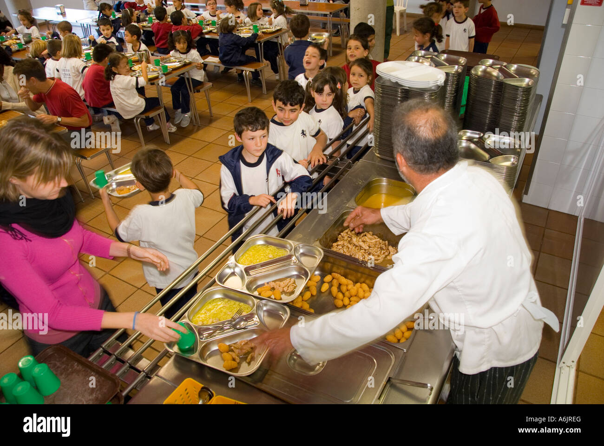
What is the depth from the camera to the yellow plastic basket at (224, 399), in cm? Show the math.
Edge pixels: (207, 403), (245, 403)
Real size across the line of sight ≈ 13.8 cm
Apparent size = 245 − 207 = 38 px
Focal length ≈ 400 px
Depth = focal length × real size ÷ apparent size = 400 × 13.8 ÷ 38 = 145.3 cm
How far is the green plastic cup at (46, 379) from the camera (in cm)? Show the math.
Edge pixels: (34, 366), (56, 391)
Real size across the line of sight ≈ 11.6 cm
Apparent size = √((56 − 34)² + (391 − 366)²) = 33 px
Depth = focal length × real size ÷ apparent size = 400 × 11.6 ÷ 33 = 140.6 cm
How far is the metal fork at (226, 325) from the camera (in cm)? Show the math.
Edge pixels: (203, 340), (243, 312)
Real size across the line of sight ≈ 21.9 cm
Apparent size = √((243 − 203)² + (340 − 312)²) = 49 px
Depth = focal length × real size ÷ apparent size = 400 × 21.9 ÷ 49 = 178.8 cm
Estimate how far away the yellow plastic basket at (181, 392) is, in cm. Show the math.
Edge pixels: (162, 403), (199, 403)
Real size across the line of sight ≈ 13.7 cm
Apparent size = 199 − 162 = 37 px
Depth = focal length × real size ÷ apparent size = 400 × 13.7 ÷ 37 = 148.1 cm
